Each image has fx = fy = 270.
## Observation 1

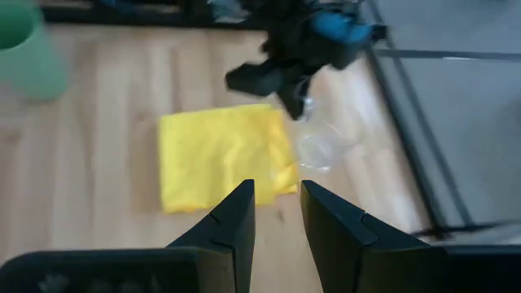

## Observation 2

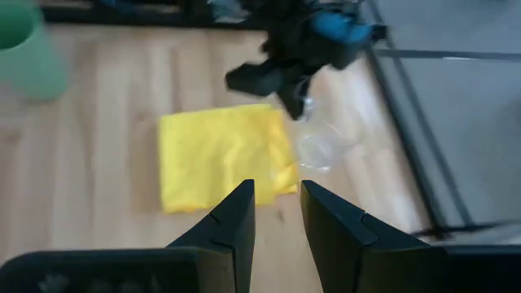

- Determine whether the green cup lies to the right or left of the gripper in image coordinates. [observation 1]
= left
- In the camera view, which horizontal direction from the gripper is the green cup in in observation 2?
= left
